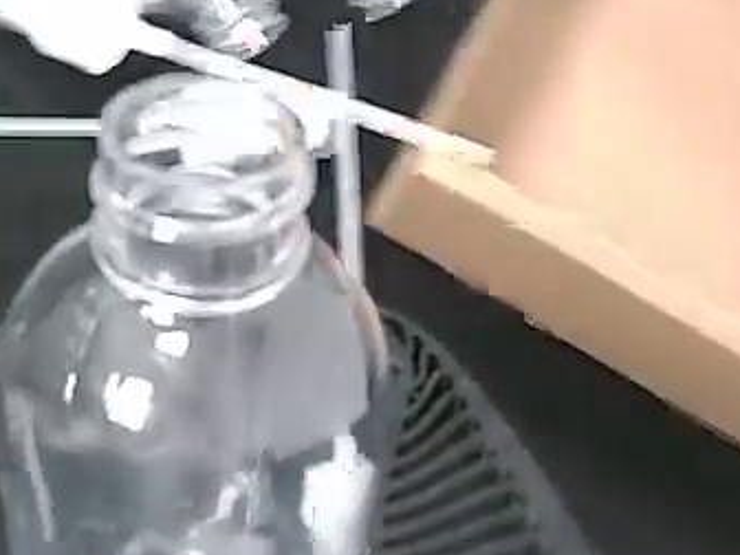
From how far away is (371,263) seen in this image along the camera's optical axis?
265 mm

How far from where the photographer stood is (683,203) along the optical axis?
0.945 feet

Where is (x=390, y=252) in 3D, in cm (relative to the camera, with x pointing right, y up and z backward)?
(0.5, 0.7, -26.6)

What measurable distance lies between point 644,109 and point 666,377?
0.263 feet

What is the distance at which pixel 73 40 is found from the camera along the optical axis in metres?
0.236

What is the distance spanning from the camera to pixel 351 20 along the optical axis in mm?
277

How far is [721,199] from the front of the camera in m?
0.290

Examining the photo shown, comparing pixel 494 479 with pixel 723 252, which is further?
pixel 723 252

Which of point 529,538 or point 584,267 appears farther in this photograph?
point 584,267

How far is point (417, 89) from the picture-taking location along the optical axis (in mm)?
278

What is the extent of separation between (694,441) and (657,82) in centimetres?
9.9

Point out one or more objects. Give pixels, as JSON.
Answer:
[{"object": "uncapped bottle", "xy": [201, 168]}]

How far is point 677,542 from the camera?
269mm

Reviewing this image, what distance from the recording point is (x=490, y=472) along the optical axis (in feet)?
0.336

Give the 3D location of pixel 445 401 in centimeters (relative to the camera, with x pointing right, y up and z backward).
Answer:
(0.8, -1.4, -11.3)

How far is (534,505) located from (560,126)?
202 mm

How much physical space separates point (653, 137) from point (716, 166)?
0.061ft

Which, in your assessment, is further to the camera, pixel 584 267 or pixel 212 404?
pixel 584 267
